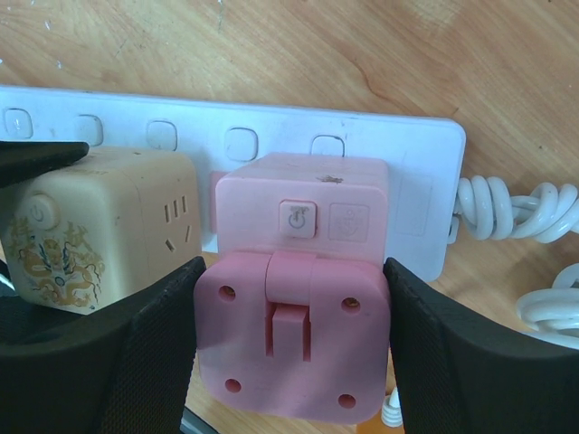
Tell me the distance from the camera to the long white power strip at (223, 133). Measure in mm. A rough figure will do.
186 millimeters.
Where does the long white power strip at (223, 133) sit, left or right, with respect to the gripper?
Left.
Find: distance between gripper tips and the pink plug at (291, 293). Measure in mm. A rough figure will do.
30 millimeters.
